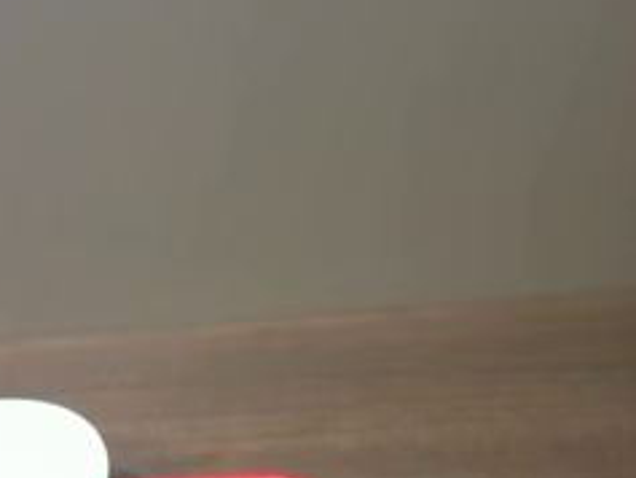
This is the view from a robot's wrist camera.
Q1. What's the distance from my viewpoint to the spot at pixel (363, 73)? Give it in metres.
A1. 0.564

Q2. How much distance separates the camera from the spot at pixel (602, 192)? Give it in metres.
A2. 0.564

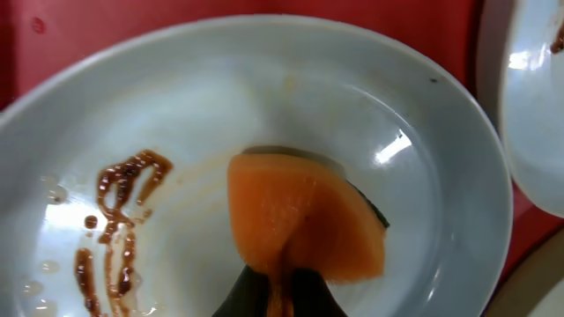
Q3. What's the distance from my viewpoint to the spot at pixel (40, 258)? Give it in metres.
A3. 0.078

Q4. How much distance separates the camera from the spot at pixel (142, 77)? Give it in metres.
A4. 0.070

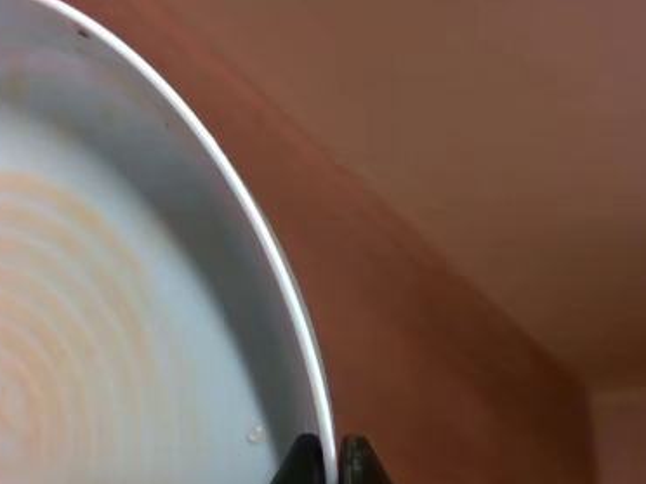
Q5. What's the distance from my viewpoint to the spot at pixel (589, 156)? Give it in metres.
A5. 0.479

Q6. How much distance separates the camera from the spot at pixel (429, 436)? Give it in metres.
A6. 0.520

